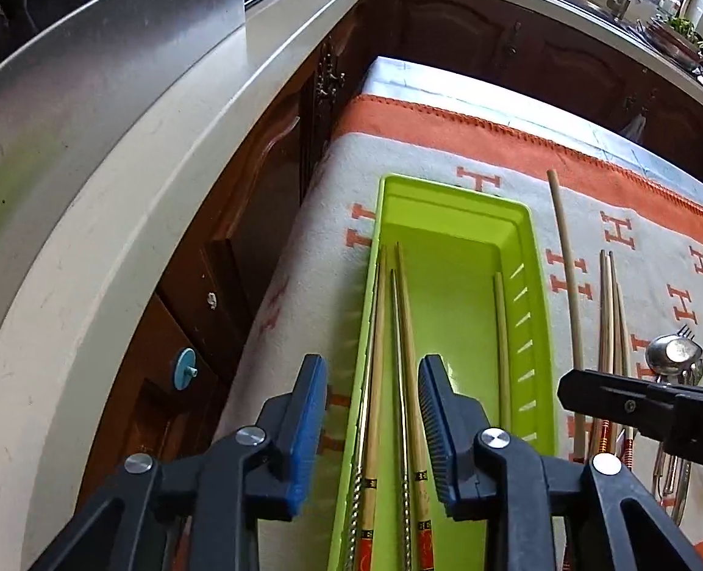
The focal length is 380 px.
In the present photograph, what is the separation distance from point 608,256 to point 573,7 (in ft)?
2.489

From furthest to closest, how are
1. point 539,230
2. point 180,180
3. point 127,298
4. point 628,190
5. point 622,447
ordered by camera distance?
point 628,190 > point 539,230 > point 622,447 > point 180,180 > point 127,298

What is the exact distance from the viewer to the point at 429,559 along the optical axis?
6.59 inches

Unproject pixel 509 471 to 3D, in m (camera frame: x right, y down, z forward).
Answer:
(0.032, 0.038, 0.065)

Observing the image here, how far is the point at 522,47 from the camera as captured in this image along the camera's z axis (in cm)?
68.2

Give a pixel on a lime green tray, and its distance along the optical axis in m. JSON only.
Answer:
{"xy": [454, 201], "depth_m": 0.268}

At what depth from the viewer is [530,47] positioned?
0.674 metres

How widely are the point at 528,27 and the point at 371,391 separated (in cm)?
86.5

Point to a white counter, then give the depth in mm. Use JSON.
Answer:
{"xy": [174, 152], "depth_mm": 180}

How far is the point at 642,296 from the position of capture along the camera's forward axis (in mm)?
290

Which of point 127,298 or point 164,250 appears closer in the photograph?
point 127,298

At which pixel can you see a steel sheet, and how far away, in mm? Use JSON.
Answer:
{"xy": [63, 116], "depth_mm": 131}

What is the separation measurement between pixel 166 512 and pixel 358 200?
0.899 ft

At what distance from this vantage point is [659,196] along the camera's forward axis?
38.6 cm

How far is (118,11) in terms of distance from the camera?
5.24 inches

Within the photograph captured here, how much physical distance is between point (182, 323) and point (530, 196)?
0.338 metres

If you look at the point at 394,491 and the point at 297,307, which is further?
the point at 297,307

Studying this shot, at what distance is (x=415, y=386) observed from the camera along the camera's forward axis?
0.225m

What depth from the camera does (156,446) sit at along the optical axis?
26.3 cm

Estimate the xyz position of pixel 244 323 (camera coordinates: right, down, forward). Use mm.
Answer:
(-123, 43, 418)
